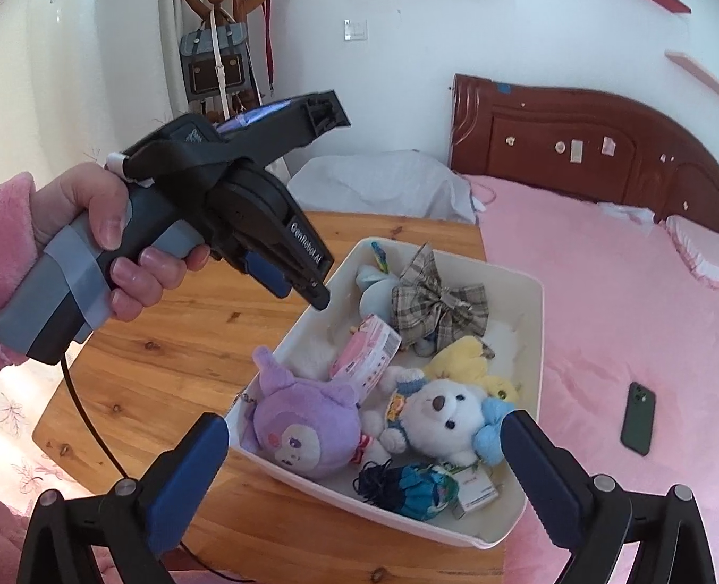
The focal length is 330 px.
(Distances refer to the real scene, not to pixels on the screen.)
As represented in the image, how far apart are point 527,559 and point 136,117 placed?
3.347 feet

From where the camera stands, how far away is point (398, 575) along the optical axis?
0.203 meters

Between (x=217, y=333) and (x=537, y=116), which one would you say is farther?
(x=537, y=116)

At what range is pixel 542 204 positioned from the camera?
37.10 inches

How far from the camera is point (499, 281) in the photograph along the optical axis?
390mm

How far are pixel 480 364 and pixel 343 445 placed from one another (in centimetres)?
15.8

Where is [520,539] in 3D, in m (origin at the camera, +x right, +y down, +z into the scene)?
(0.213, 0.320, 0.301)

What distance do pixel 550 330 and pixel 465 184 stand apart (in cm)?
51.2

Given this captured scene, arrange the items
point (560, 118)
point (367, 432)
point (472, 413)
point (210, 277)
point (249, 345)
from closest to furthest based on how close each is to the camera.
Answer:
point (472, 413), point (367, 432), point (249, 345), point (210, 277), point (560, 118)

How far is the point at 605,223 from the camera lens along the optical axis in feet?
2.914

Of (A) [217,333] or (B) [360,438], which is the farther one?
(A) [217,333]

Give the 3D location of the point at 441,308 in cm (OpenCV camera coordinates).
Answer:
(9.8, 1.9, 38.5)

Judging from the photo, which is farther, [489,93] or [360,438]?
[489,93]

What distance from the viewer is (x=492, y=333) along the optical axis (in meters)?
0.408

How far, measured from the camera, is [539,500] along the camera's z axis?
2.77 inches

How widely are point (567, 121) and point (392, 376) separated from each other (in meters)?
1.127

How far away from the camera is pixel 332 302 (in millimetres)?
383

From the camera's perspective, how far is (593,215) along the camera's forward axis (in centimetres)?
92.2

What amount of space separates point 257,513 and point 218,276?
15.67 inches

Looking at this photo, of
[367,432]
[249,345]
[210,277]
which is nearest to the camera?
[367,432]

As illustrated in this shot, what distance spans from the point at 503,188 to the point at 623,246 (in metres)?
0.454

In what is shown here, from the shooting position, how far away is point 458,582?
19.1cm

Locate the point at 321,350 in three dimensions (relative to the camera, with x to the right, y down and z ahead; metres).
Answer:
(-0.044, 0.068, 0.380)
